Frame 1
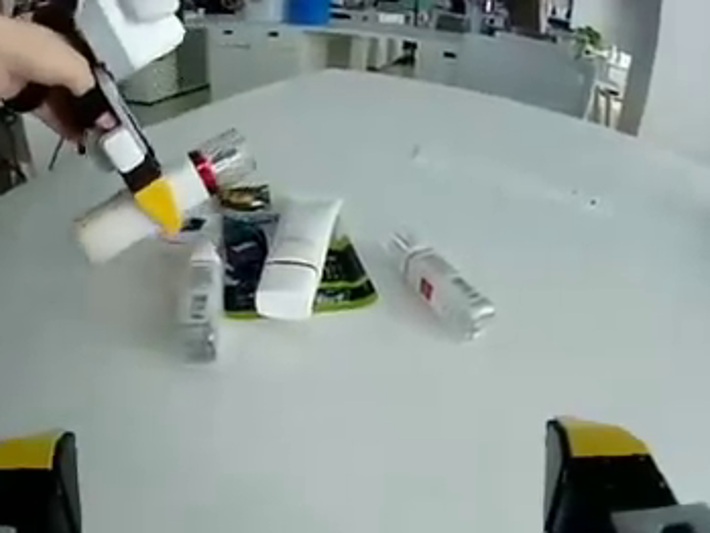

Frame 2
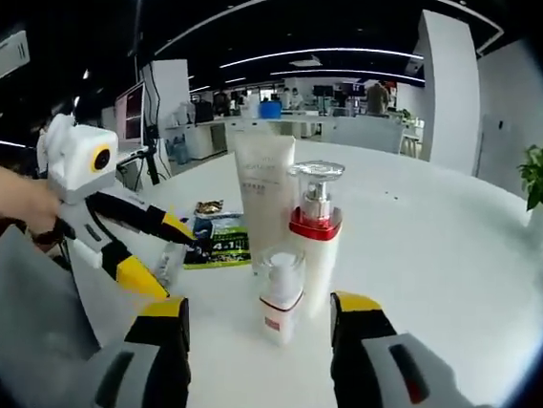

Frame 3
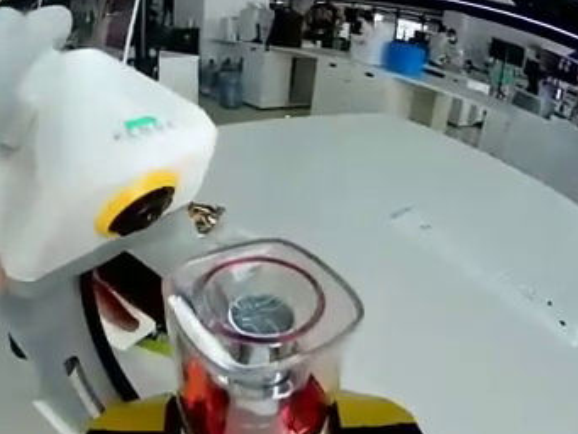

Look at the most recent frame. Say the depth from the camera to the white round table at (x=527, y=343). Its depth is about 28.5 cm.
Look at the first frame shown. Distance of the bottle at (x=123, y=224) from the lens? It's 29.9 cm away.
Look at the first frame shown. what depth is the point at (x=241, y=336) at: Estimated at 28.9 cm.
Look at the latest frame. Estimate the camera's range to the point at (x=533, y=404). 22.1 cm.
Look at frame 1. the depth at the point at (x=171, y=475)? It's roughly 19.7 cm from the lens.
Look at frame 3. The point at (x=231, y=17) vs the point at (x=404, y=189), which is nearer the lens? Closer: the point at (x=404, y=189)
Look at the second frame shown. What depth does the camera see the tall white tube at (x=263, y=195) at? Somewhere near 17.2 cm.
